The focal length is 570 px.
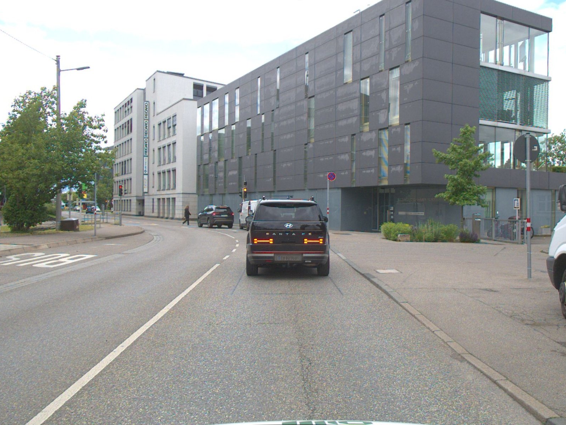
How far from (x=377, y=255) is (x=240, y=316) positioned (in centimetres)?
1036

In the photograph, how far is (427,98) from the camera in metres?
30.5

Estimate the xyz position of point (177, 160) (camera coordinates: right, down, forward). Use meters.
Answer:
(-13.74, -6.47, 74.72)

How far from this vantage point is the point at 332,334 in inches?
274

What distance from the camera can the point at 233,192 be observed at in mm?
56070

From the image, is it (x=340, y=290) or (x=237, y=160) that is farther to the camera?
(x=237, y=160)

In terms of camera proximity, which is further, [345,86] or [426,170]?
[345,86]

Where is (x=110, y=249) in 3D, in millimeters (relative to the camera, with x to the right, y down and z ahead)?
(-6690, 1357, 22372)

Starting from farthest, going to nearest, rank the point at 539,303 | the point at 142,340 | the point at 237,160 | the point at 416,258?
1. the point at 237,160
2. the point at 416,258
3. the point at 539,303
4. the point at 142,340

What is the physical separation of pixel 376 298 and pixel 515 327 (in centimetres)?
292

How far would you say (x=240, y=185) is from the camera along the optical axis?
54.7 meters

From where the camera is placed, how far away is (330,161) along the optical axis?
39102mm

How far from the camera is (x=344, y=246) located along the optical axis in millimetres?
22052

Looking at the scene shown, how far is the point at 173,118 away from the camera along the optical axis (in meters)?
77.1

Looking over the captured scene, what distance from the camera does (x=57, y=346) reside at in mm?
6449

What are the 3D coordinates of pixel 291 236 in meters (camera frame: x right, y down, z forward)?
(0.18, 0.47, 11.89)

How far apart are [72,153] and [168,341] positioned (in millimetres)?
25160

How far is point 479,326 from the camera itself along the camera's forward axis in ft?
23.9

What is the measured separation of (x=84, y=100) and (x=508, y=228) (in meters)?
22.0

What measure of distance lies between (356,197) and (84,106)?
18.1 m

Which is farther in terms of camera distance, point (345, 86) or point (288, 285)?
point (345, 86)

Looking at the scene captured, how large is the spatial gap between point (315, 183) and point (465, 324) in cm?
3369

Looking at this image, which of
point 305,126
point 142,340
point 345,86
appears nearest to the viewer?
point 142,340
